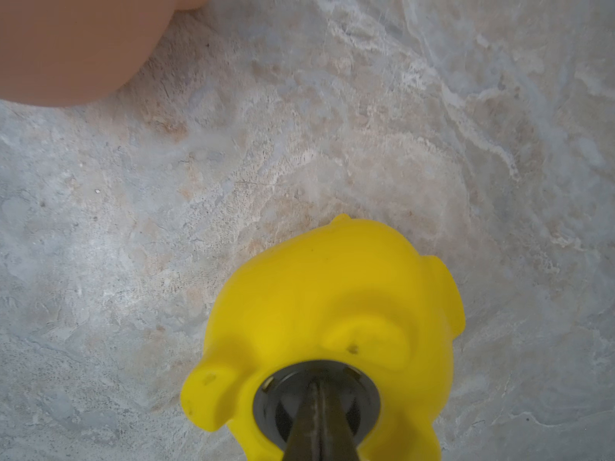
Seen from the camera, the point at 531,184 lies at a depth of 8.4 inches.
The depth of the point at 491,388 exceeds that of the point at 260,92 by 2.3 inches.
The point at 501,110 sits 7.9 inches from the camera.
